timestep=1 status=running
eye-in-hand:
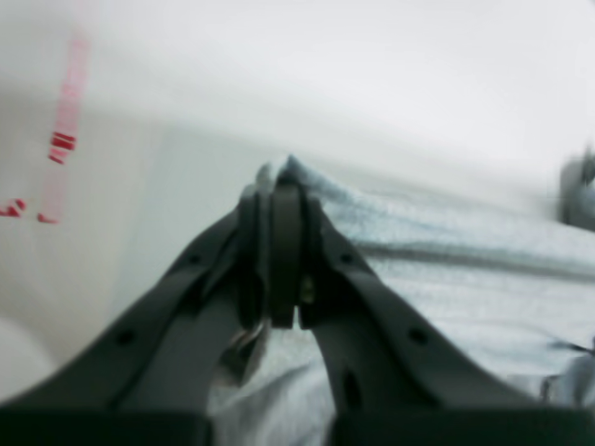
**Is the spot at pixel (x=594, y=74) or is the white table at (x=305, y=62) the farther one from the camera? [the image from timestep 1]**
The spot at pixel (x=594, y=74)

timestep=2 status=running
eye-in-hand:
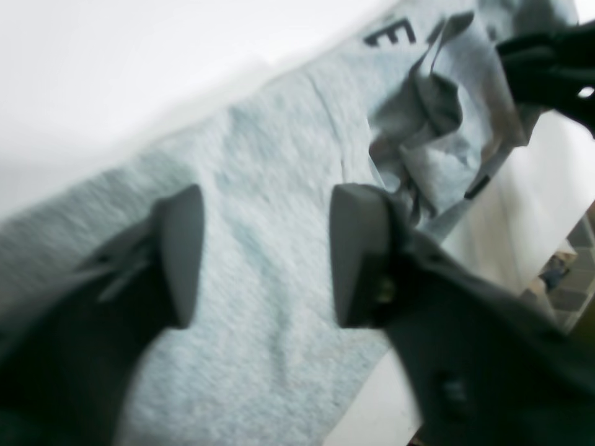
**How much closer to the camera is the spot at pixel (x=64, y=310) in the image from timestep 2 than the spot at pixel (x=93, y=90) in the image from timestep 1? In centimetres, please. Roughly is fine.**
11 cm

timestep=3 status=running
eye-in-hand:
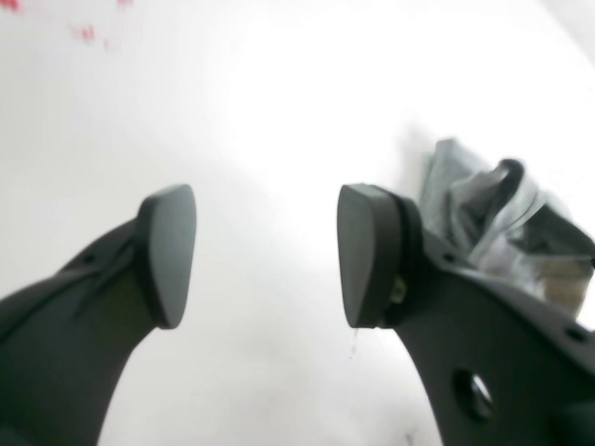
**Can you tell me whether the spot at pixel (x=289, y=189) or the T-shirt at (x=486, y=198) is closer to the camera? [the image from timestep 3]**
The spot at pixel (x=289, y=189)

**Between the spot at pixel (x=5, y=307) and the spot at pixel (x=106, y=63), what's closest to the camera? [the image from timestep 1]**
The spot at pixel (x=5, y=307)

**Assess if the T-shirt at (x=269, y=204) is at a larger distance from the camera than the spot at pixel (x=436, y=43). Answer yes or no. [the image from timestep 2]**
No

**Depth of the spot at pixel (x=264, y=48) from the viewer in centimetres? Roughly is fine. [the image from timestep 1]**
22 cm

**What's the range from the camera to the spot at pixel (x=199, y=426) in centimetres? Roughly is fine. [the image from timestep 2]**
18 cm

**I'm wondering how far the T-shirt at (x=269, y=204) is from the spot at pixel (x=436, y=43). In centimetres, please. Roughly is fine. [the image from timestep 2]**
18 cm

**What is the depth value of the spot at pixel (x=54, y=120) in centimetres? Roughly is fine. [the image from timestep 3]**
18 cm

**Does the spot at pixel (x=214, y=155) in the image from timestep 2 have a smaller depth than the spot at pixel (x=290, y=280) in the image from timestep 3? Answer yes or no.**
Yes

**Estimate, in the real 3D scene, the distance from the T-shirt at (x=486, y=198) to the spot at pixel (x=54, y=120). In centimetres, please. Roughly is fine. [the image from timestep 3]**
35 cm

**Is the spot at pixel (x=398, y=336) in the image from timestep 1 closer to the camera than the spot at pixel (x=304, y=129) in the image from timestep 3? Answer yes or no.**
Yes

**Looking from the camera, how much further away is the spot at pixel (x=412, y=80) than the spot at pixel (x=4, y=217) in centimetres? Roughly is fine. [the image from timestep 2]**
11 cm

